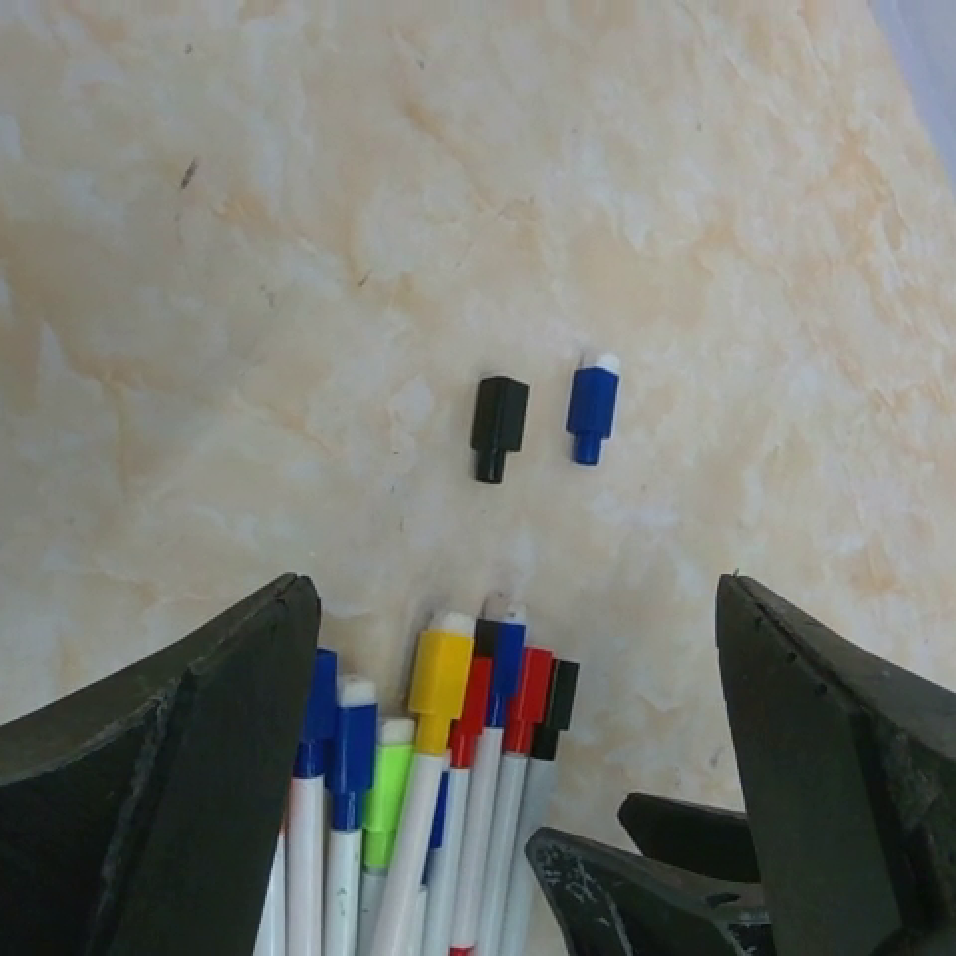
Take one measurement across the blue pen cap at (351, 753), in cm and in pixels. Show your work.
True span ≈ 4.2 cm
Edge pixels: (346, 830), (358, 677)
Span in pixels = √((358 − 346)² + (830 − 677)²) = 153 px
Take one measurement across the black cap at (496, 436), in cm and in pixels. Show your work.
True span ≈ 3.4 cm
Edge pixels: (490, 483), (505, 376)
Span in pixels = √((505 − 490)² + (483 − 376)²) = 108 px
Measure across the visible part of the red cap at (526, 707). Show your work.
True span ≈ 3.3 cm
Edge pixels: (516, 751), (541, 650)
Span in pixels = √((541 − 516)² + (751 − 650)²) = 104 px
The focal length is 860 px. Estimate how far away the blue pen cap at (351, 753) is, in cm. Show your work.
Depth = focal length × true span / span in pixels = 860 × 4.2 / 153 = 23.6 cm
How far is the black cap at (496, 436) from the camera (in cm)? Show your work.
Depth = focal length × true span / span in pixels = 860 × 3.4 / 108 = 27.1 cm
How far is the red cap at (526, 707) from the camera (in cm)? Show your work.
Depth = focal length × true span / span in pixels = 860 × 3.3 / 104 = 27.3 cm
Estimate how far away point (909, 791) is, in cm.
7.6
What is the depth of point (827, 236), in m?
0.430
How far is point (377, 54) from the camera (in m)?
0.264
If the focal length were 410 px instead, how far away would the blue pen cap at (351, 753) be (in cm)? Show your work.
Depth = focal length × true span / span in pixels = 410 × 4.2 / 153 = 11.3 cm
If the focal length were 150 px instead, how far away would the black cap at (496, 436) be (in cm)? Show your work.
Depth = focal length × true span / span in pixels = 150 × 3.4 / 108 = 4.7 cm
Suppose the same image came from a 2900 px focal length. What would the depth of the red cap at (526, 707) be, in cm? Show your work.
Depth = focal length × true span / span in pixels = 2900 × 3.3 / 104 = 92.0 cm
